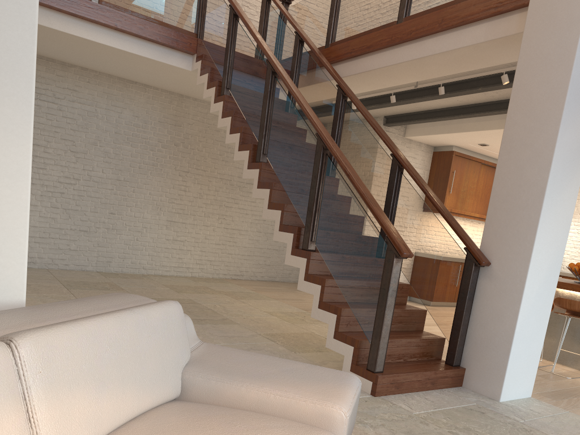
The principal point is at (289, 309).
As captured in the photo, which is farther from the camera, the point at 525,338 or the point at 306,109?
the point at 306,109

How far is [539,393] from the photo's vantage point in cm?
420

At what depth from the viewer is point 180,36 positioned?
6065 mm

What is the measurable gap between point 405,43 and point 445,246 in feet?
7.42

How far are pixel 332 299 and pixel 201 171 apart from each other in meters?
4.96

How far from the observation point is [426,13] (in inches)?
185

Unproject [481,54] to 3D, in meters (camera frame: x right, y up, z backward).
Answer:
(1.74, 2.31, -4.47)

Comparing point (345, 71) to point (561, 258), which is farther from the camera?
point (345, 71)

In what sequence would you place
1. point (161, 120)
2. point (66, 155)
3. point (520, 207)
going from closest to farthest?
1. point (520, 207)
2. point (66, 155)
3. point (161, 120)

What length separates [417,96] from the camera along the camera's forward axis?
6374 millimetres

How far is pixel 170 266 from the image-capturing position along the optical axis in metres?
8.23

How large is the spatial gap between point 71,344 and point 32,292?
4583 millimetres

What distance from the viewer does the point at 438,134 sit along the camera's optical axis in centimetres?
782

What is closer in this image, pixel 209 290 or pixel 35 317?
pixel 35 317

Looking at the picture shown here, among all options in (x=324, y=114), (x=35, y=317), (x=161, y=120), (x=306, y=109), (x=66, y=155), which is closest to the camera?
(x=35, y=317)

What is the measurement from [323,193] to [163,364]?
264cm

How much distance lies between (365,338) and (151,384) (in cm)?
224

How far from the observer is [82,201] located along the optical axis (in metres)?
7.26

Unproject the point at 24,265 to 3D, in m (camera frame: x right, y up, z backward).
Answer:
(-0.97, 0.16, -1.80)

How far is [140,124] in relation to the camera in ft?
24.5

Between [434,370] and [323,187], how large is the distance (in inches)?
68.8

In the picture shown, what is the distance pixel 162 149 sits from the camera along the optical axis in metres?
7.73

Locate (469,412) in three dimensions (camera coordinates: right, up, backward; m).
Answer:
(1.26, -0.73, -3.48)
